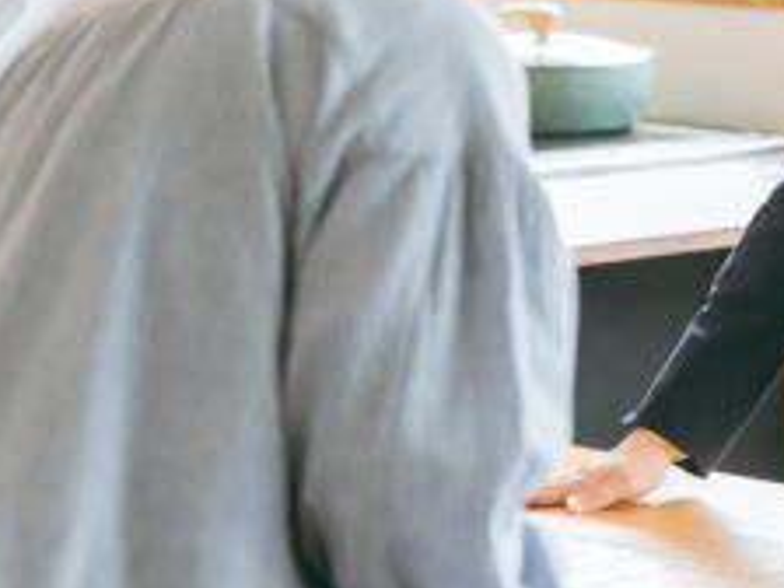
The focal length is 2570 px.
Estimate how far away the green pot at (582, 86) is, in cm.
407.4
